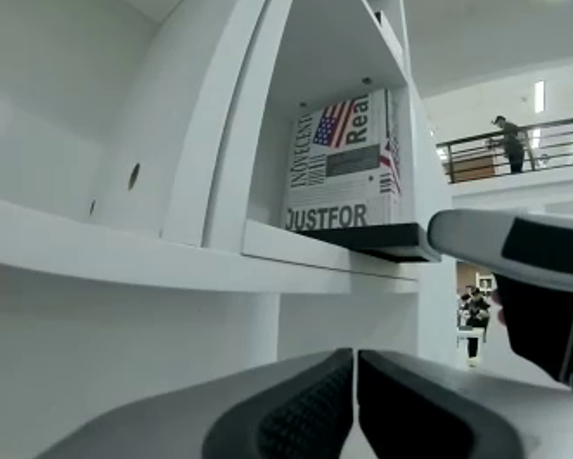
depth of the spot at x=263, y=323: 46.4 centimetres
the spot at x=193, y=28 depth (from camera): 15.2 centimetres
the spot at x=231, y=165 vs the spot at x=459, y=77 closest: The spot at x=231, y=165
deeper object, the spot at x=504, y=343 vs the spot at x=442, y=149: The spot at x=442, y=149
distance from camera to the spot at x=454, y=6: 265.3 centimetres
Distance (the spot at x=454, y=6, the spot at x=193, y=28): 480.4 centimetres
